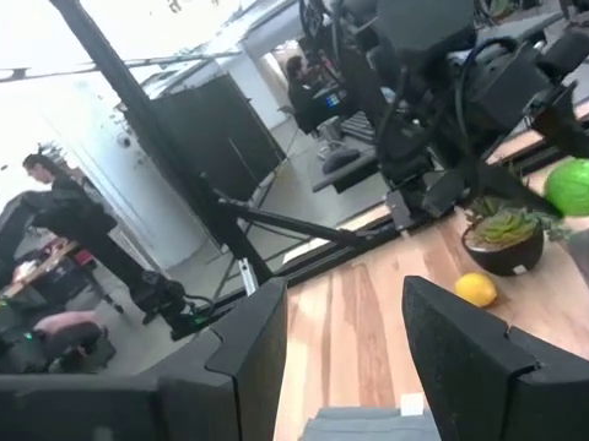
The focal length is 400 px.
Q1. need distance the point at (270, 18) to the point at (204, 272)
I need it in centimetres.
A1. ~300.4 cm

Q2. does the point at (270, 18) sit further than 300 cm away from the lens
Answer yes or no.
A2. yes

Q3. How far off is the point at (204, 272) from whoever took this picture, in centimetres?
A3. ~389.9 cm

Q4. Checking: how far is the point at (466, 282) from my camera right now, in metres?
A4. ~0.500 m

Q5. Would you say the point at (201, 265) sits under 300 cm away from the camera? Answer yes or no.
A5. no

